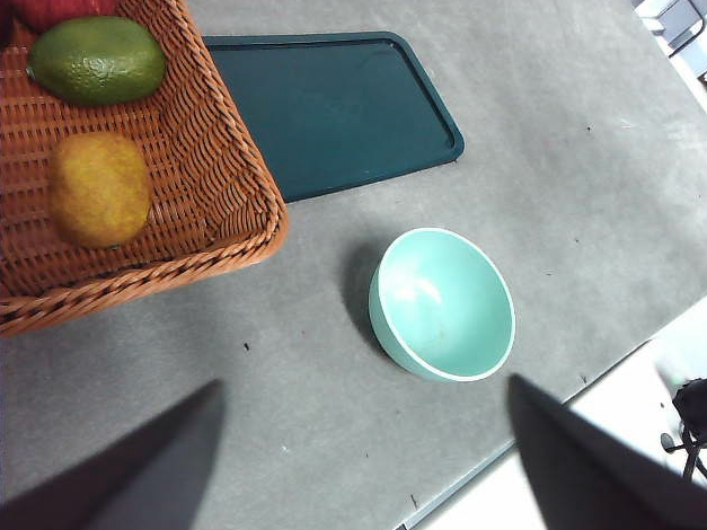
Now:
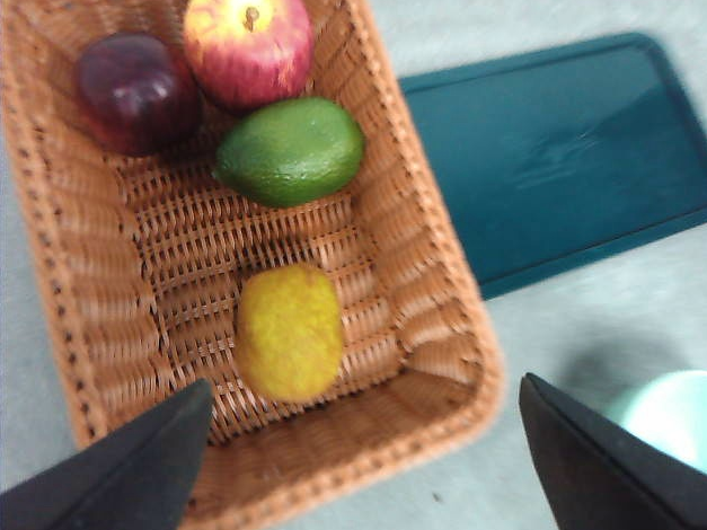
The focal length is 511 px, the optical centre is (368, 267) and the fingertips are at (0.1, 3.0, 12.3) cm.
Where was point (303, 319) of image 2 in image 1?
[112, 165]
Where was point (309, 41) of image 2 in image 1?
out of view
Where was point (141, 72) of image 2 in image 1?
out of view
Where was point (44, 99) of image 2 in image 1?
out of view
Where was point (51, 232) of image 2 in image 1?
out of view
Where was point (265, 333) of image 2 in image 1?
[76, 173]
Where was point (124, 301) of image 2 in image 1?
out of view
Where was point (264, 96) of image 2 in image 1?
[74, 11]
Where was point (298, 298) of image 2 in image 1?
[106, 149]
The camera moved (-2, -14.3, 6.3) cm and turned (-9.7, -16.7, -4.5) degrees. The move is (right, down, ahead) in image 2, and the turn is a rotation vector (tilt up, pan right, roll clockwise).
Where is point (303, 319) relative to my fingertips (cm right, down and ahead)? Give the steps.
Same point in image 1: (112, 165)
Lens distortion: small
Corrected for the turn = (112, 165) rotated by (9.7, 16.7, 4.5) degrees = (282, 71)
Shift in y = 71 − 319 = -248 px
Pixels from centre = 71 − 267 = -196 px
Depth = (focal length × move down − pixels from centre × move ahead) / shift = (511 × (-14.3) − (-196) × 6.3) / (-248) = (-7307.3 − (-1234.8)) / (-248) = -6072.5 / (-248) = 24.5 cm
Right of the camera = (x − centre x) × depth / focal length = (303 − 368) × 24.5 / 511 = -3.1 cm
Down from the camera = (y − centre y) × depth / focal length = (319 − 267) × 24.5 / 511 = 2.5 cm
From the fingertips = (right, down, depth) − fingertips = (-3.1, 2.5, 24.5) − (0.1, 3.0, 12.3) = (-3.2, -0.5, 12.2) cm
Is that point where the fingertips would close? no
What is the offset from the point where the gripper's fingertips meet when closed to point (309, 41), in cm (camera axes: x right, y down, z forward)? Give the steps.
Same point in image 1: out of view, so can't triangulate
Depth ≈ 27.3 cm
Right of the camera = (x − centre x) × depth / focal length = (309 − 368) × 27.3 / 511 = -3.2 cm
Down from the camera = (y − centre y) × depth / focal length = (41 − 267) × 27.3 / 511 = -12.1 cm
From the fingertips = (right, down, depth) − fingertips = (-3.2, -12.1, 27.3) − (0.1, 3.0, 12.3) = (-3.3, -15.1, 15.0) cm
Is that point where the fingertips would close? no
